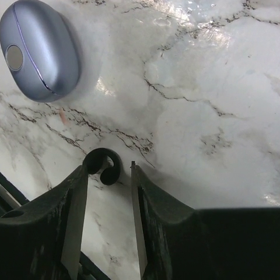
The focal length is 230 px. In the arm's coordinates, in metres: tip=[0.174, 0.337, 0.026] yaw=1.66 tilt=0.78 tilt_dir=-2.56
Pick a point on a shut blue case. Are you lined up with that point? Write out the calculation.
Shut blue case: at (39, 50)
Going straight down, the gripper lands at: (115, 167)
Offset right in the picture ~ -0.035 m
Offset up in the picture ~ 0.075 m
Picture right, in the arm's axes = (cos(yaw), sin(yaw)) = (cos(1.66), sin(1.66)) = (-0.089, 0.996)
Picture up, in the arm's axes = (-sin(yaw), cos(yaw)) = (-0.996, -0.089)
Move = offset right * picture right + offset up * picture up = -0.035 * (-0.089, 0.996) + 0.075 * (-0.996, -0.089) = (-0.072, -0.042) m
Goal = tip + move = (0.174, 0.337) + (-0.072, -0.042) = (0.102, 0.295) m
Length of the move = sqrt((-0.072)**2 + (-0.042)**2) = 0.083 m
Lined up (within 0.02 m)? 0.083 >= 0.02, so no
